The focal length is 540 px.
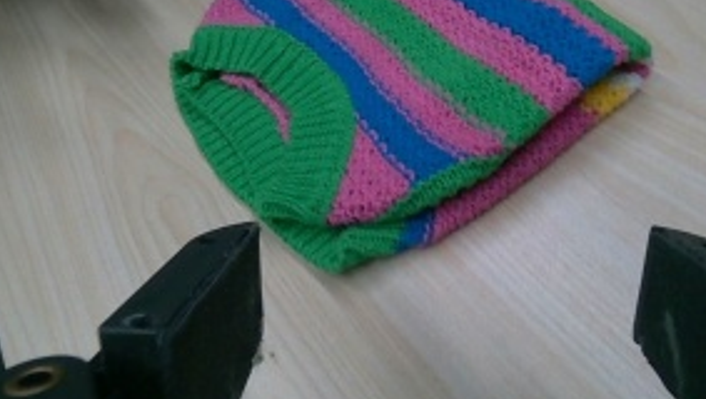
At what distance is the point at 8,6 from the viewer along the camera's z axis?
1.125 ft

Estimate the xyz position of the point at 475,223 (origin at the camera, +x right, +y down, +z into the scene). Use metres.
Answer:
(0.038, 0.007, 0.167)

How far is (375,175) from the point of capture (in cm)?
16.6

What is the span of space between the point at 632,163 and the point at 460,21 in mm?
76

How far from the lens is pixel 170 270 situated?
0.079 m

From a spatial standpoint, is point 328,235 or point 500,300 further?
point 328,235

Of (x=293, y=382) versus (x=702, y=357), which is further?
(x=293, y=382)

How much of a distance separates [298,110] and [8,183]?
0.449 feet

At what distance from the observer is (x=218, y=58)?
22.7 cm

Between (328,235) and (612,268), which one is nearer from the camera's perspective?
(612,268)

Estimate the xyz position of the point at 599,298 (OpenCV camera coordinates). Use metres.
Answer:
(0.067, 0.027, 0.142)

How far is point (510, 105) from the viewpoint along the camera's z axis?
16.2cm

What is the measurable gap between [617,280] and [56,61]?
0.285 m

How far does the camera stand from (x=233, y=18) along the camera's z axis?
0.237 metres

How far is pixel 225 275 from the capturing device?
0.262 ft

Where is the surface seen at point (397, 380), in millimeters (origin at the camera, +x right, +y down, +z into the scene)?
(12, 49, 145)

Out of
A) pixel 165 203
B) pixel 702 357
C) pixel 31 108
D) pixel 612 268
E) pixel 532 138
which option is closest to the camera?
pixel 702 357

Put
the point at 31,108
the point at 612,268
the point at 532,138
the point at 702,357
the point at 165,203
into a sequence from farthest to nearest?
the point at 31,108 > the point at 165,203 > the point at 532,138 > the point at 612,268 > the point at 702,357

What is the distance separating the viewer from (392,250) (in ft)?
0.534

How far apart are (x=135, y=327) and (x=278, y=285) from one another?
0.359 ft

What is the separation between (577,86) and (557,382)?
0.282 ft

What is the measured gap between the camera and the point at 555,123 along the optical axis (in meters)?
0.169

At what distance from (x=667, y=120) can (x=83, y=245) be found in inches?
8.25
